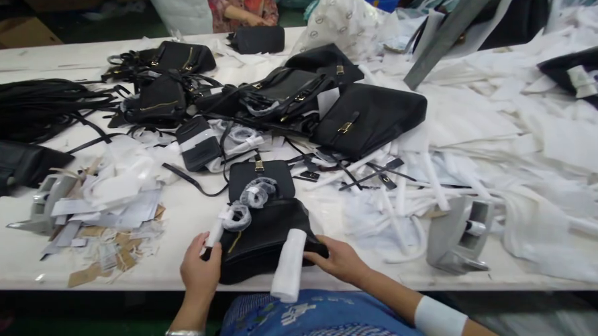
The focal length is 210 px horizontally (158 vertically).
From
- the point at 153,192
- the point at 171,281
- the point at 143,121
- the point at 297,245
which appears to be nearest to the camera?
the point at 297,245

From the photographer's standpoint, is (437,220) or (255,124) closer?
(437,220)

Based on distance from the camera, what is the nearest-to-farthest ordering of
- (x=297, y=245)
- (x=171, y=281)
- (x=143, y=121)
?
(x=297, y=245)
(x=171, y=281)
(x=143, y=121)

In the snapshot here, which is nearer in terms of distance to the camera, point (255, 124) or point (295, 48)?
point (255, 124)

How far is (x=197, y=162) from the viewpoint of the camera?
2.028 ft

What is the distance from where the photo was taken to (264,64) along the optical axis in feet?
3.08

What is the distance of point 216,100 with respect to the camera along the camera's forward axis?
70.9 centimetres

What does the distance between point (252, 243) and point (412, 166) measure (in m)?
0.54

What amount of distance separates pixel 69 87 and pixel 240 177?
1.04 meters

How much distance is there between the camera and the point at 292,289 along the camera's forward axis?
0.28 meters

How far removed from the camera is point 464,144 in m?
0.68

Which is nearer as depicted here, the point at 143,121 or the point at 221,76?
the point at 143,121

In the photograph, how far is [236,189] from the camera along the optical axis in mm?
594

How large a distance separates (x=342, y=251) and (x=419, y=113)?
52.2cm

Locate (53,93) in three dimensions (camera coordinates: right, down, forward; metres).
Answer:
(-1.027, -0.413, 0.718)

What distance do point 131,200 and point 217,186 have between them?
0.25 meters

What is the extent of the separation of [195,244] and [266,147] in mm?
462

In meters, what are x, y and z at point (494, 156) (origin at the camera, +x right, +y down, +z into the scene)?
(0.547, -0.044, 0.682)

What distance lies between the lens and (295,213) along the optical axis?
495mm

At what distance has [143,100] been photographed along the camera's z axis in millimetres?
751

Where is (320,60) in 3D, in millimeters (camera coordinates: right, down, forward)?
(84, -570, 845)

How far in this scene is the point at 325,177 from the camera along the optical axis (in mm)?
667

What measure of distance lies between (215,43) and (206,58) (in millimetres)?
300
